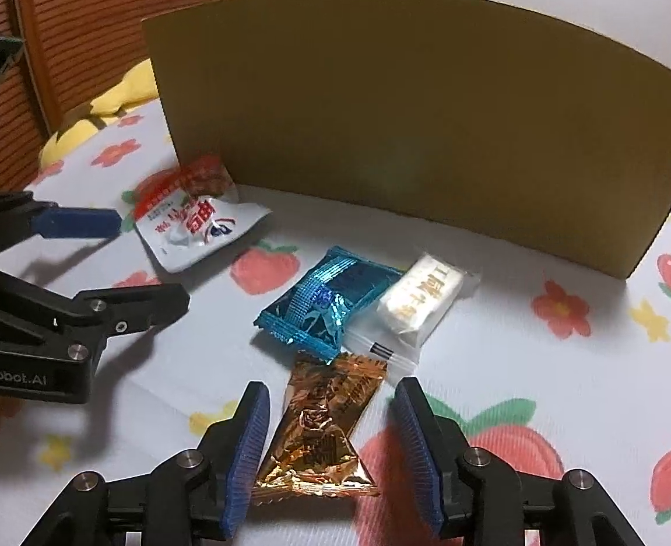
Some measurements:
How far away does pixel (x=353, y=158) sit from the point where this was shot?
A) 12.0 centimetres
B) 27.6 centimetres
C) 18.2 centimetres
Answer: C
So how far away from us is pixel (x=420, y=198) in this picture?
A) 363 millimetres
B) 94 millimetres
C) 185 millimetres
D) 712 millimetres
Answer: C
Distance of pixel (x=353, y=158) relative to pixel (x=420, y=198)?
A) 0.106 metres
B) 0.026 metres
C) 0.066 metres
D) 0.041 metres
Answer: D
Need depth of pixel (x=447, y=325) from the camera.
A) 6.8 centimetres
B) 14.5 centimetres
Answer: B
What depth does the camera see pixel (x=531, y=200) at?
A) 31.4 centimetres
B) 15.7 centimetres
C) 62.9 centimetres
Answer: B
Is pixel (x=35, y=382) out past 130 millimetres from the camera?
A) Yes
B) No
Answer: B
